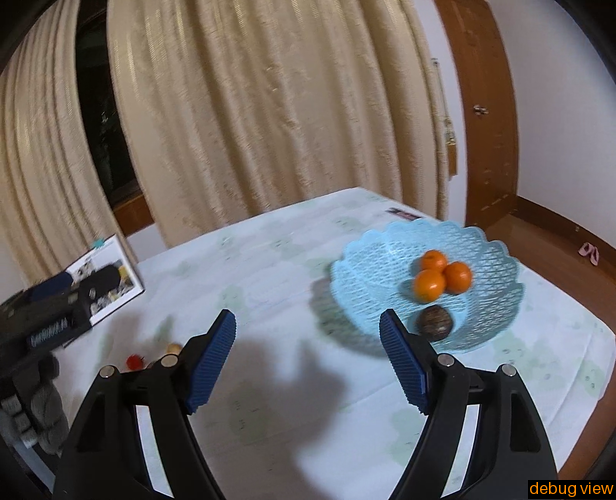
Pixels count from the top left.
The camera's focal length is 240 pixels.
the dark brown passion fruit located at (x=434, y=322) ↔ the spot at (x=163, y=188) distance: 76.9 cm
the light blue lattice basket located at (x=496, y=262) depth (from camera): 21.2 cm
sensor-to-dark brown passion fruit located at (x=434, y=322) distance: 19.5 cm
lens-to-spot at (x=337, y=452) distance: 13.7 cm
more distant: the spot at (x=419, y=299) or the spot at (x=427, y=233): The spot at (x=427, y=233)
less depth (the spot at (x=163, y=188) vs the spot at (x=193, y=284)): The spot at (x=193, y=284)
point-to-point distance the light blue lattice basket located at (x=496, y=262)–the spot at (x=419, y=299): 11.1 cm
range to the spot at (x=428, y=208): 93.3 cm
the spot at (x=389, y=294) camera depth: 27.4 cm
